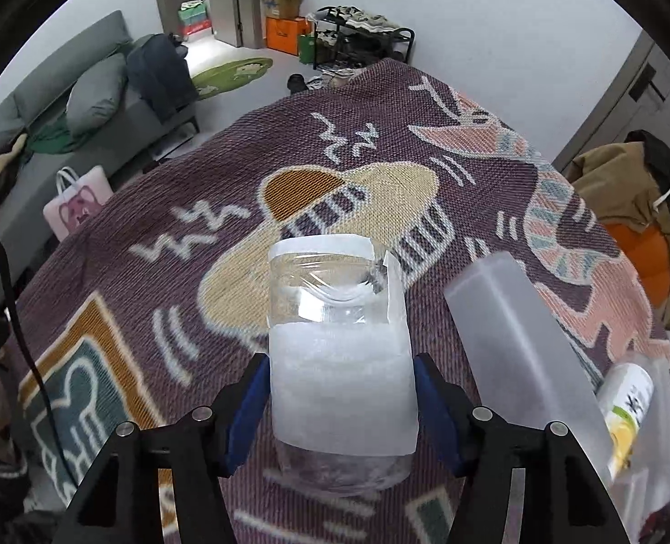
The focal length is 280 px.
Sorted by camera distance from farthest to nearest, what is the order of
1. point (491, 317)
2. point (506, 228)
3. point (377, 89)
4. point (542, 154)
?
1. point (542, 154)
2. point (377, 89)
3. point (506, 228)
4. point (491, 317)

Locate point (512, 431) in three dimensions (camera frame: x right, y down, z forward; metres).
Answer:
(0.052, 0.046, 0.059)

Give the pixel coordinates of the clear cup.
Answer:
[340,357]

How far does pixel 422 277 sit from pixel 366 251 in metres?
0.091

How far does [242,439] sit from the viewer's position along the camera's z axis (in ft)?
0.230

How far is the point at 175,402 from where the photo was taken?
147mm

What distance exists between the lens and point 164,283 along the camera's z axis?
0.592 ft

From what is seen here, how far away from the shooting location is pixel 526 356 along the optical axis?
0.121m

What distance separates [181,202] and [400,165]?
0.192 m

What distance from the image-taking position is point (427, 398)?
0.090 metres

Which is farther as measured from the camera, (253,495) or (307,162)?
(307,162)

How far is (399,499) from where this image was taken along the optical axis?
0.433 feet

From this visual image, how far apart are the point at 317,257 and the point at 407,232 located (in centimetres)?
11.4

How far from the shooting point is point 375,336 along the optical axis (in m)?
0.105

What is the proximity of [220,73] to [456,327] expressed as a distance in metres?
2.351

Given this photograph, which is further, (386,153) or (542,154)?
(542,154)

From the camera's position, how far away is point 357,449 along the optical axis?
90 mm

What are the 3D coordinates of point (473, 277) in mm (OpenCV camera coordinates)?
(82, 2, 152)

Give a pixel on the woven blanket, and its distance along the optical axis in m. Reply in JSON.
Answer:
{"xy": [163, 229], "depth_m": 0.192}
